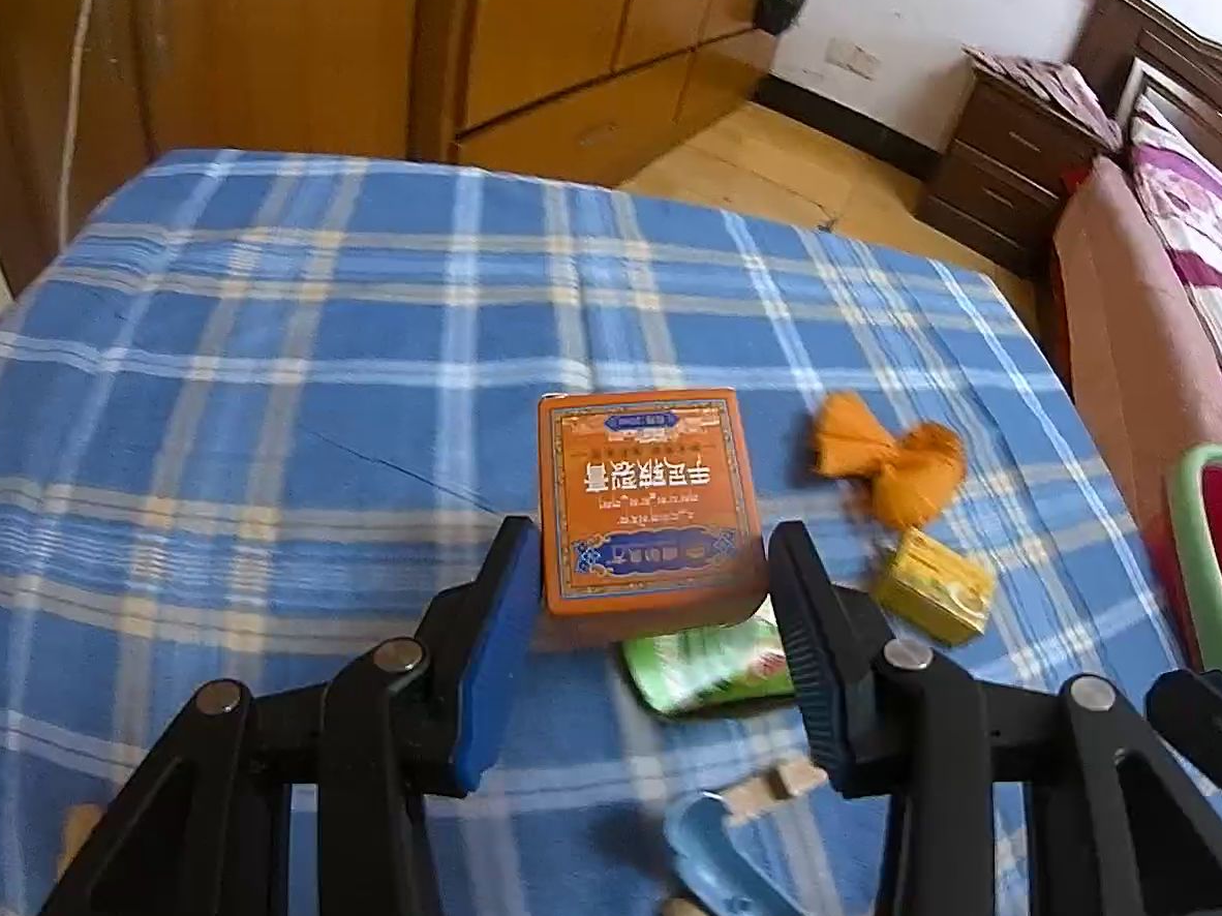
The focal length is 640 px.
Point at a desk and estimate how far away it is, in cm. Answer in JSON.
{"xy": [255, 360], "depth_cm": 21.1}
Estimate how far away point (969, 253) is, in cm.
172.2
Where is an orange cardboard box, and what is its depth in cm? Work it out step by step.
Location: (649, 505)
Edges: (538, 510), (755, 502)
Apparent size = √((755 − 538)² + (510 − 502)²) = 217 px
Real size ≈ 4.4 cm
Distance = focal length × real size ÷ apparent size = 640 × 4.4 ÷ 217 = 13.0 cm
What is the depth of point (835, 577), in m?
0.213
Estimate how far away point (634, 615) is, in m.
0.116
